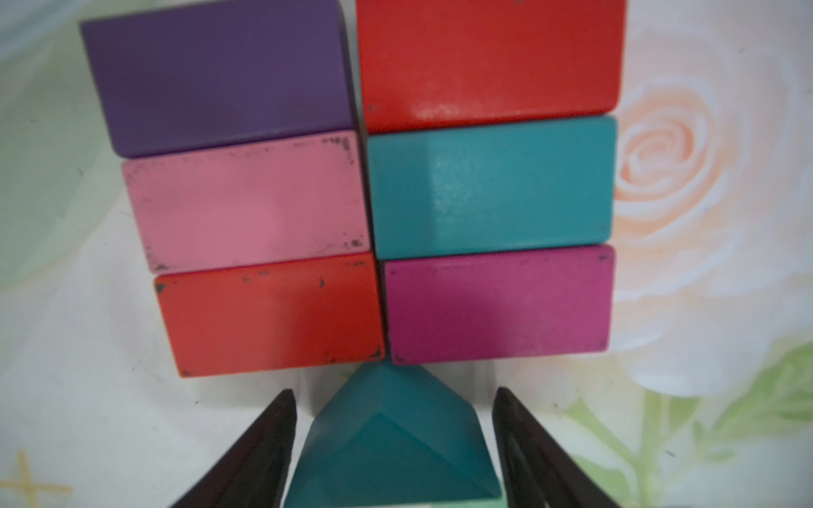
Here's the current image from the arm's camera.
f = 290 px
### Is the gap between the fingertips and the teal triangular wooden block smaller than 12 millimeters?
Nope.

